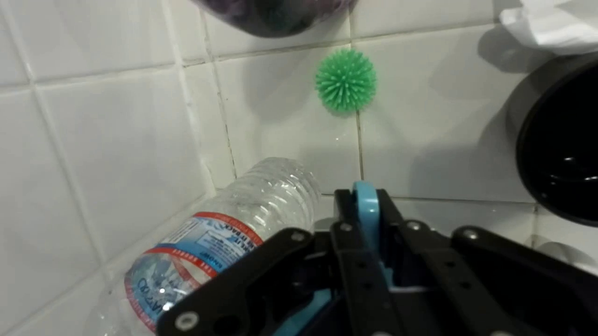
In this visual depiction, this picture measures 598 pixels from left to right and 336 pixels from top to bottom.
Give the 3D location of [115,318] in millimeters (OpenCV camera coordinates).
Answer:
(-76, 61, 141)

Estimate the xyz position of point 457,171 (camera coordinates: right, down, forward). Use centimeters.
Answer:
(10.5, 0.0, 23.0)

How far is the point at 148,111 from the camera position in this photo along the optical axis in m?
0.253

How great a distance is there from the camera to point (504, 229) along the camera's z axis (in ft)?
0.762

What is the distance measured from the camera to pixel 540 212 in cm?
22.0

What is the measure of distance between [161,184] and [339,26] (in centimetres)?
17.4

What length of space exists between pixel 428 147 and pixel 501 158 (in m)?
0.045

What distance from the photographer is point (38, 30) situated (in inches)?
7.36

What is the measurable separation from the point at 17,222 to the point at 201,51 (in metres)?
0.167

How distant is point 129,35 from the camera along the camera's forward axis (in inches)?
9.51

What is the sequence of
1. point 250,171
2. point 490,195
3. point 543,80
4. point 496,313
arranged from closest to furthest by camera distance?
1. point 496,313
2. point 543,80
3. point 490,195
4. point 250,171

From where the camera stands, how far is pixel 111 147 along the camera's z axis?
22.7cm

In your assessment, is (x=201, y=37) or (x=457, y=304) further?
(x=201, y=37)

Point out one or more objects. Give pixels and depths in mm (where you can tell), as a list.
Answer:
- light-blue handle (368, 216): 150 mm
- tiled wall (117, 116): 231 mm
- clear water bottle (281, 200)
- green spiked ball (345, 80): 207 mm

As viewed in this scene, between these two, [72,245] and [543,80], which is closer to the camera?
[543,80]

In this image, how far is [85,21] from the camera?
0.212 m

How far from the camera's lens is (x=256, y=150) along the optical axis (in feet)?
0.932

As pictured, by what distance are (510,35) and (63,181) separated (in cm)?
26.9
